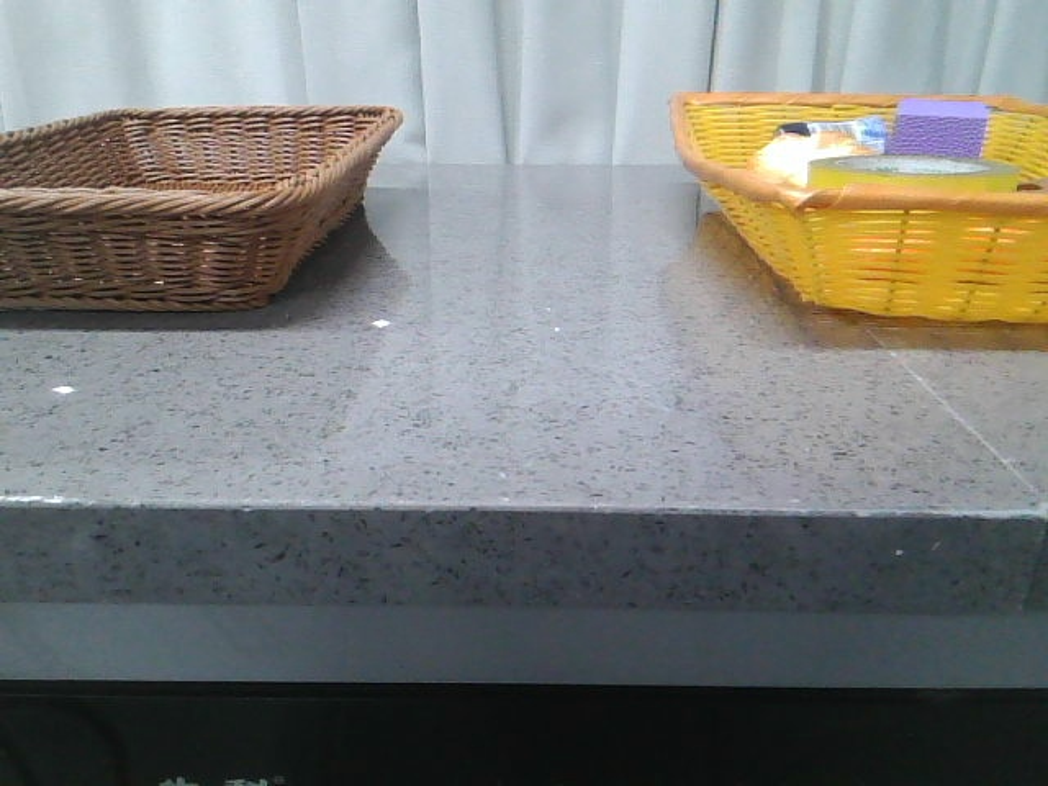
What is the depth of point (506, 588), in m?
0.263
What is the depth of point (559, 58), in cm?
79.7
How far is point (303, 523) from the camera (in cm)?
25.4
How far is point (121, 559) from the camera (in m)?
0.260
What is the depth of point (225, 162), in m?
0.662
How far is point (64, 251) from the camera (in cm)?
37.7
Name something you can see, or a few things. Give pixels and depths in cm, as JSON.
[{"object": "white curtain", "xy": [469, 82], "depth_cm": 79.9}, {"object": "white orange plush toy", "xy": [785, 158], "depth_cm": 58.2}, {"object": "brown wicker basket", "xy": [120, 208], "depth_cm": 35.1}, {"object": "purple sponge block", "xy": [916, 128], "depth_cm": 59.1}, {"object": "yellow wicker basket", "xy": [963, 252], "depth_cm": 34.5}]
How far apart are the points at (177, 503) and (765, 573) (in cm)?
18.8
